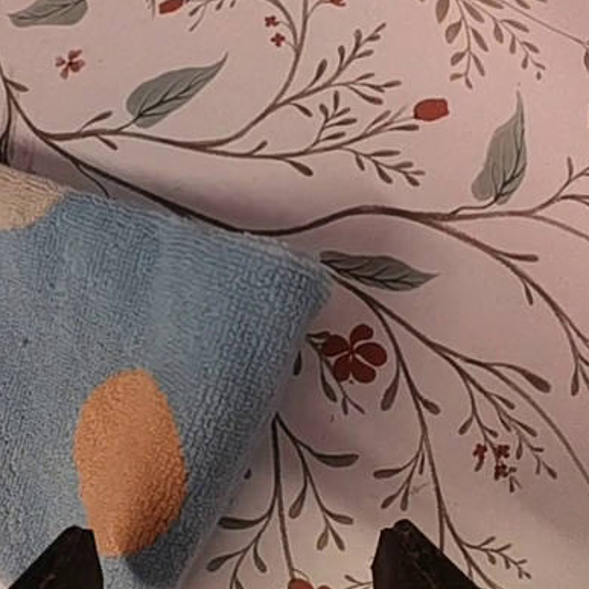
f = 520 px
To face the blue towel seen at column 34, row 356 head-on, the hand should translate 6 centimeters left and 1 centimeter up.
In the pointing direction, the distance still to close between the jaws and the blue towel seen at column 34, row 356 is 5 centimeters.
